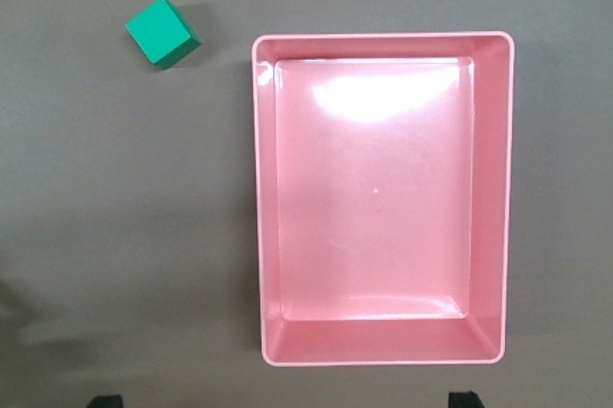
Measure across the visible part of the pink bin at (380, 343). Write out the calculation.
Actual size: about 32.7 cm
Edge pixels: (382, 34), (387, 364)
Size in pixels = sqrt((387 - 382)^2 + (364 - 34)^2) = 330 px
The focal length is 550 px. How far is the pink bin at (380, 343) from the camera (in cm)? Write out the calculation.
Distance = focal length * actual size / size in pixels = 550 * 32.7 / 330 = 54.5 cm
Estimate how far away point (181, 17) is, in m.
0.573
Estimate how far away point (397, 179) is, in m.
0.623
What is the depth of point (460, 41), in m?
0.535
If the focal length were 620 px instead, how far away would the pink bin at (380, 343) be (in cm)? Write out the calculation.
Distance = focal length * actual size / size in pixels = 620 * 32.7 / 330 = 61.4 cm
